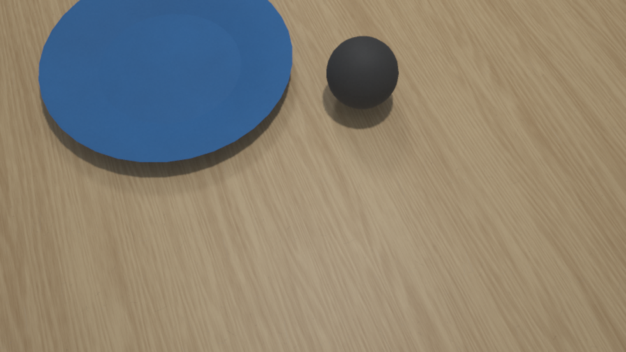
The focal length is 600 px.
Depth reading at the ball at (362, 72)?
Along the camera's viewing axis, the ball at (362, 72) is 51.7 centimeters out.
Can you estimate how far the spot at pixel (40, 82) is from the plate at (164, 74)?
The distance from the plate at (164, 74) to the spot at pixel (40, 82) is 11.3 centimeters.
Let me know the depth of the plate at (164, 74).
The plate at (164, 74) sits 58.1 centimeters from the camera.
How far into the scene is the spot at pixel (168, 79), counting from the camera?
The depth at the spot at pixel (168, 79) is 57.8 centimeters.
